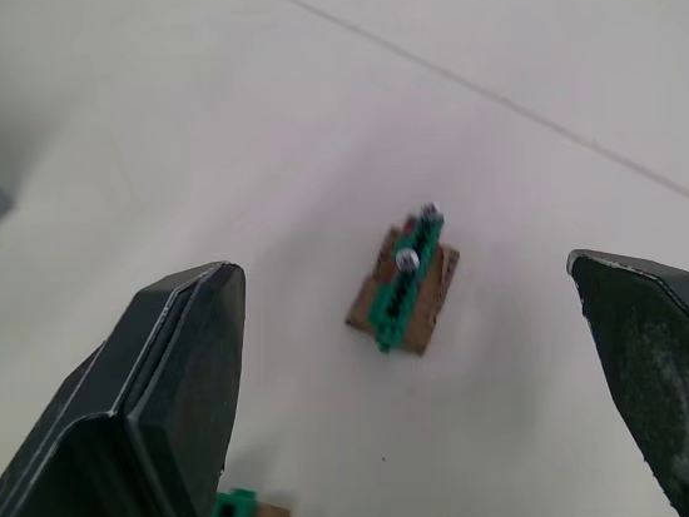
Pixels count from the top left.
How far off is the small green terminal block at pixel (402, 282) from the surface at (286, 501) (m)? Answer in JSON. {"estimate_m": 0.065}
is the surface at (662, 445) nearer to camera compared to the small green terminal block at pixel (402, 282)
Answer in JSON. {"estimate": true}
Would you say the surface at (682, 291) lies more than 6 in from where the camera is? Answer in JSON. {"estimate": false}
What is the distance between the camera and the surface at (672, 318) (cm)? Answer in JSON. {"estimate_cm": 6.9}
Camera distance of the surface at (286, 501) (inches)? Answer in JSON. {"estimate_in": 4.8}
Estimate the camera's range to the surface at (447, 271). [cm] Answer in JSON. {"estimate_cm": 14.9}
